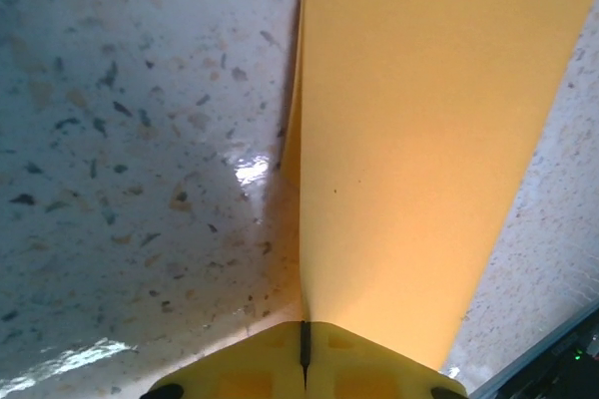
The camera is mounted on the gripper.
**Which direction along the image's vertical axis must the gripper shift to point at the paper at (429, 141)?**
Up

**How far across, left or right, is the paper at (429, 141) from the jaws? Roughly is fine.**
Right by 3 cm

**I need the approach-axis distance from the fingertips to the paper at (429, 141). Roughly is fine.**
Roughly 3 cm

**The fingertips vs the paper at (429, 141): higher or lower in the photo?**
Lower

